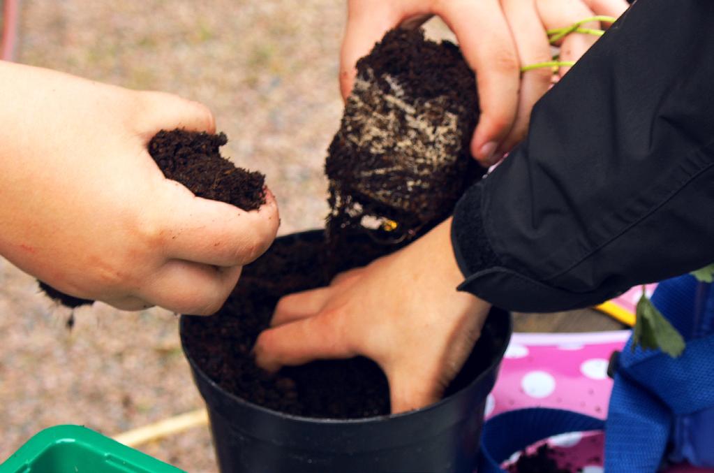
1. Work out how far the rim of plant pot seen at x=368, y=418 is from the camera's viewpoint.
648 millimetres
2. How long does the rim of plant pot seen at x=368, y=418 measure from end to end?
170 millimetres
